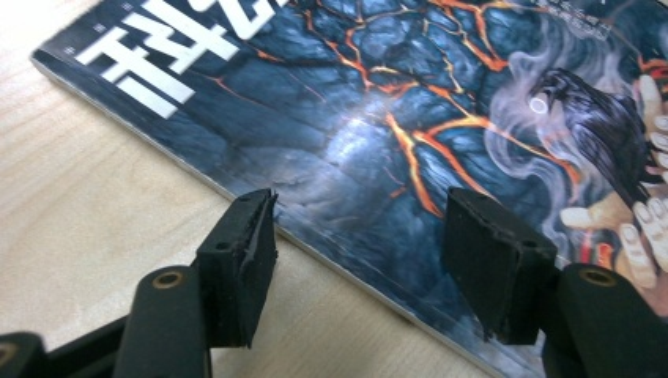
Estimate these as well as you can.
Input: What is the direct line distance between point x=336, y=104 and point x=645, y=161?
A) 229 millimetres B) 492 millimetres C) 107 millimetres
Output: C
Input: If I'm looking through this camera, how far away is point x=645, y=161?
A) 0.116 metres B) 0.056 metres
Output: A
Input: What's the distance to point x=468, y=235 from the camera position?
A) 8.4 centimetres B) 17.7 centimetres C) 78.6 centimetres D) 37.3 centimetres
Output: A
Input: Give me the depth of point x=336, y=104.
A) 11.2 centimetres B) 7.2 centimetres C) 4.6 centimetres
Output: A
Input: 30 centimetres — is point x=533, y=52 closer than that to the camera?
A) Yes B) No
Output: A
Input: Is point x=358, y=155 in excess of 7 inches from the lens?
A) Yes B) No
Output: B
